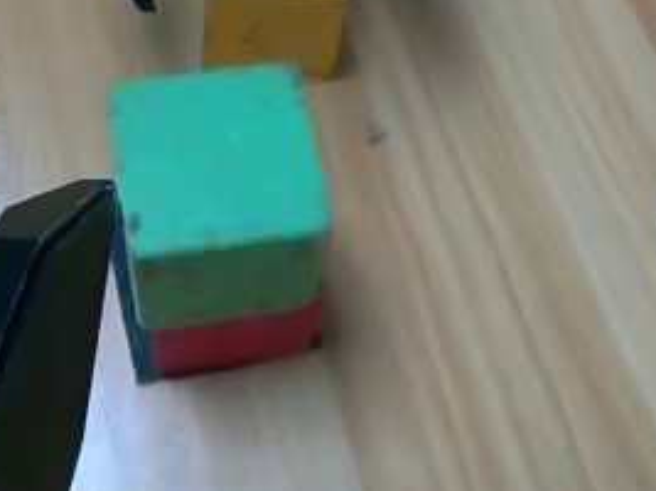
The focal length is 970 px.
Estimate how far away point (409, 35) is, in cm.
30.5
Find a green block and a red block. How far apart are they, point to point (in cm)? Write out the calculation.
Green block: at (227, 197), depth ≈ 19.8 cm
Red block: at (264, 337), depth ≈ 23.5 cm
Gap in the image plane ≈ 3.5 cm
Depth gap = 23.5 − 19.8 = 3.7 cm
Total distance = √(gap in the image plane² + depth gap²) = √(3.5² + 3.7²) = 5.1 cm
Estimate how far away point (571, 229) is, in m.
0.28
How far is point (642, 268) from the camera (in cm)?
27.1
